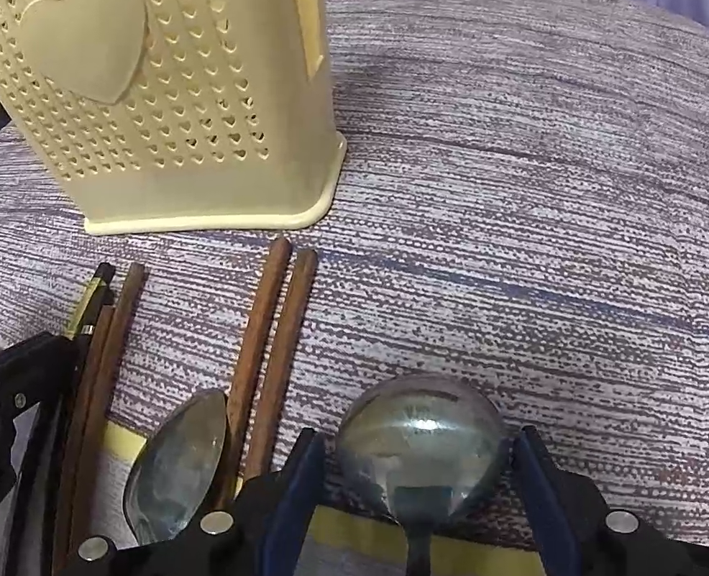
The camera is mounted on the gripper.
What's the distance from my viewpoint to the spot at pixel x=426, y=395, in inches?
About 4.4 in.

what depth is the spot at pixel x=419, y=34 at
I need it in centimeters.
About 27.1 cm.

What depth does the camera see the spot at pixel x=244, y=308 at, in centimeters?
About 15.7 cm.

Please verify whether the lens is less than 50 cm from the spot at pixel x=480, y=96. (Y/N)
Y.

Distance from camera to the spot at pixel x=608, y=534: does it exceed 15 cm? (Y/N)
N.

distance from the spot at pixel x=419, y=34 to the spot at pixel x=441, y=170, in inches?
About 6.0 in.

